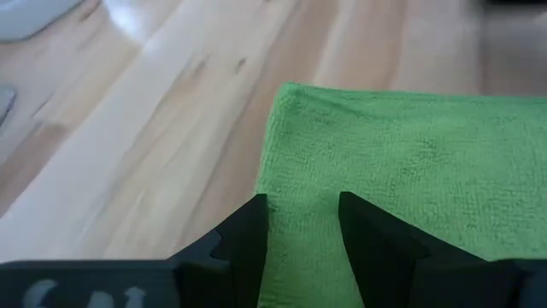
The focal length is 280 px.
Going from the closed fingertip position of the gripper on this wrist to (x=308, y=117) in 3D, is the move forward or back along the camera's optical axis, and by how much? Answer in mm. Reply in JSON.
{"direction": "forward", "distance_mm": 30}

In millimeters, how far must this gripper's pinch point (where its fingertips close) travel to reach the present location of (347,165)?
31

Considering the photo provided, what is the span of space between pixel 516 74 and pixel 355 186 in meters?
0.110

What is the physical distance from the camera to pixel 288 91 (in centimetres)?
14.5

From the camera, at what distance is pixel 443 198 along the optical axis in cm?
11.2

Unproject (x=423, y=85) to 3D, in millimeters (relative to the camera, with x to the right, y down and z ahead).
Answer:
(79, -38, 148)

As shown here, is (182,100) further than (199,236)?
Yes

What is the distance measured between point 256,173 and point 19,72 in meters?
0.207

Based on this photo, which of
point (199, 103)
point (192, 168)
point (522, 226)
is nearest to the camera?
point (522, 226)

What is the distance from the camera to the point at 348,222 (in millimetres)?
93

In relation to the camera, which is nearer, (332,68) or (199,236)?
(199,236)

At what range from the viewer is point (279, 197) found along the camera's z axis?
12.1 cm

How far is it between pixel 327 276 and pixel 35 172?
0.164 metres

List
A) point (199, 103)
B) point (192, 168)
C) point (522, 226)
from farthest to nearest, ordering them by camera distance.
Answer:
point (199, 103), point (192, 168), point (522, 226)

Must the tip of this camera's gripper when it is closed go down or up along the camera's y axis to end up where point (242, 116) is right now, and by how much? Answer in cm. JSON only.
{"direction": "up", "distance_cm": 4.1}

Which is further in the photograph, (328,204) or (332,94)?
(332,94)

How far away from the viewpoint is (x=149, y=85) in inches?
6.97

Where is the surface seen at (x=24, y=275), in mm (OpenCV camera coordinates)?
(-32, 15, 35)

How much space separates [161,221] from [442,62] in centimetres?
17.0

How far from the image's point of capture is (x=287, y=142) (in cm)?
13.4

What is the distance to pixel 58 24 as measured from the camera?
232mm

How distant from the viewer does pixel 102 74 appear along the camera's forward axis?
0.189 meters

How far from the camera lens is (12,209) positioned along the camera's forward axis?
14.1cm

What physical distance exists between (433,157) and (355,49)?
8.4 centimetres

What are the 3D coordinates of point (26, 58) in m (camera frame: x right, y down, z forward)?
(-0.194, -0.076, 0.212)

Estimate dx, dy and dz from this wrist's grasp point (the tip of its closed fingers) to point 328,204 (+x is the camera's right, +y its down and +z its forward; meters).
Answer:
(0.012, 0.001, 0.007)

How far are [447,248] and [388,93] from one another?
99 mm
